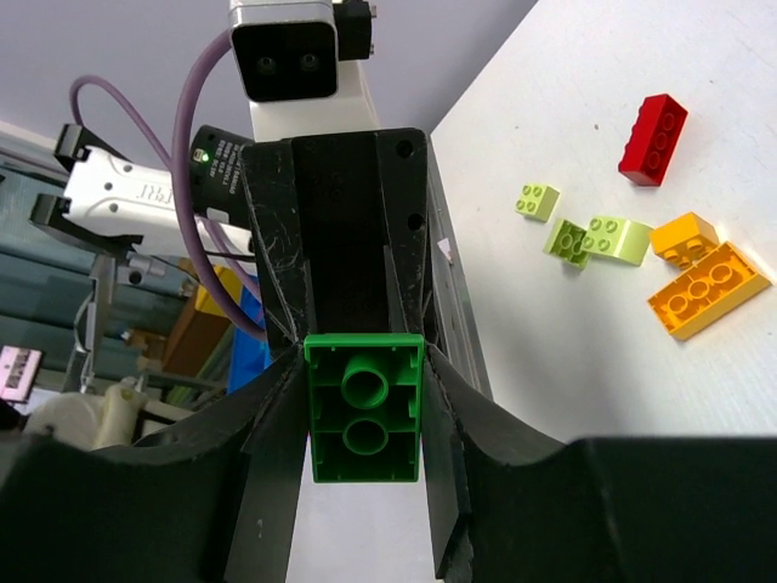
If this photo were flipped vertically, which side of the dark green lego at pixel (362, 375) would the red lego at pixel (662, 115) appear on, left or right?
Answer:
right
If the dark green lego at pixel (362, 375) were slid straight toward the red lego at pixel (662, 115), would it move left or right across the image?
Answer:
right
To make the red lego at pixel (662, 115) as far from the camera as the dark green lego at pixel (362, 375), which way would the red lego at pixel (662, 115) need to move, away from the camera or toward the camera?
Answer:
toward the camera
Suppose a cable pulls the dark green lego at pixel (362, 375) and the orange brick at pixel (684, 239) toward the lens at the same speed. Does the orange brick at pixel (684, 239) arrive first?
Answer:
no
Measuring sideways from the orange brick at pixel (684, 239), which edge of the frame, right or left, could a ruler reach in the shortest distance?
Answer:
right
